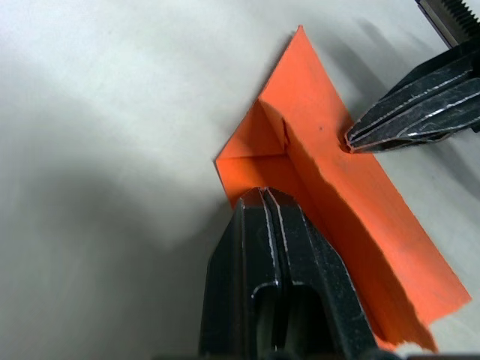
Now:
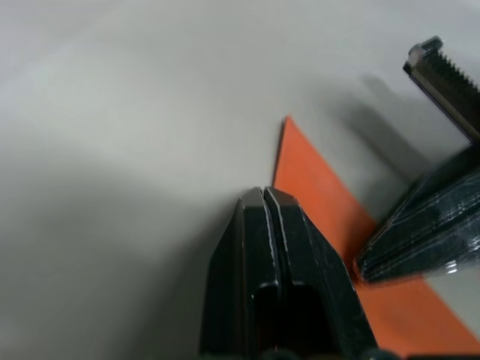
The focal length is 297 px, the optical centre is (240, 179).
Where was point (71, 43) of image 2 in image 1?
out of view
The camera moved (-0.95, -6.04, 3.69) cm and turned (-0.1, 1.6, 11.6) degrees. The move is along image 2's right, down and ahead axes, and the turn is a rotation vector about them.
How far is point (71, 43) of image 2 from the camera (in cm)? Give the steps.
Same point in image 1: out of view, so can't triangulate
Depth by eye ~ 11.5 cm
